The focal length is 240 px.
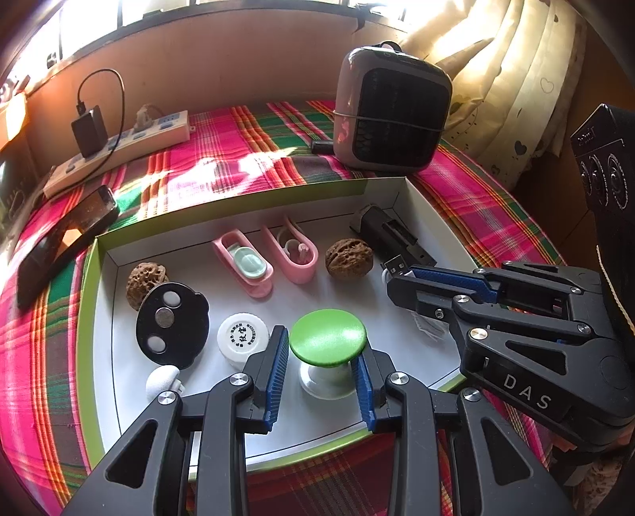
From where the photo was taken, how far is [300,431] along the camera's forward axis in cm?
10.4

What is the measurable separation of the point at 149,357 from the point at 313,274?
10.8cm

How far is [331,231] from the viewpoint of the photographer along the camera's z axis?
0.18 m

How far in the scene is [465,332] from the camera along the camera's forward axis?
81 millimetres

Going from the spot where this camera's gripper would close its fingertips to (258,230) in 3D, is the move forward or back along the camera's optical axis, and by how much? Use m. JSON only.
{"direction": "forward", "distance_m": 0.041}

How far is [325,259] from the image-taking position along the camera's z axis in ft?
0.49

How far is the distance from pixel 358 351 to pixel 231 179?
190mm

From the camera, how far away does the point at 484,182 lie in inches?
11.49

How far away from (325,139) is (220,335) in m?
0.27

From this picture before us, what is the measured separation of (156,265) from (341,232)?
13.0 centimetres

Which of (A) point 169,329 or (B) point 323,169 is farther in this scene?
(B) point 323,169

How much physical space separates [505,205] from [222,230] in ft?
1.17

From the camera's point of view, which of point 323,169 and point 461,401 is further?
point 323,169

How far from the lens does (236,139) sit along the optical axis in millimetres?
264

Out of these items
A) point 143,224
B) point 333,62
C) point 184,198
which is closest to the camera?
point 143,224

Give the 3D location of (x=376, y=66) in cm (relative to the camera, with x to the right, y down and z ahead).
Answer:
(4.9, -17.1, 14.8)

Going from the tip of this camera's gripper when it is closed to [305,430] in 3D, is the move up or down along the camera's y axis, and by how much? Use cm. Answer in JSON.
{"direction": "down", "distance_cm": 4.7}

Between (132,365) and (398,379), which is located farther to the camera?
(132,365)

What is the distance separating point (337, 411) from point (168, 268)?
14.0cm

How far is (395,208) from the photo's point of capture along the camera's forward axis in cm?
20.2

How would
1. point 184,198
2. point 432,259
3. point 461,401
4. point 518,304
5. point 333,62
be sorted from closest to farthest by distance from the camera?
point 461,401, point 518,304, point 432,259, point 184,198, point 333,62

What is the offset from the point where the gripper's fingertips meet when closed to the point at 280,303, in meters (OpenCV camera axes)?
(-0.022, -0.015, 0.014)

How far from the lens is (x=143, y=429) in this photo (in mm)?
48

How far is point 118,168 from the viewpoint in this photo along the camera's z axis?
0.722 ft

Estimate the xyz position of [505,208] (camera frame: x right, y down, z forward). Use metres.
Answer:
(0.260, -0.085, 0.259)

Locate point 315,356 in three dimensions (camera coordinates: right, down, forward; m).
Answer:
(-0.001, 0.034, 0.093)

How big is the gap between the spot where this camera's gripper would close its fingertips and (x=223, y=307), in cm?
5.8
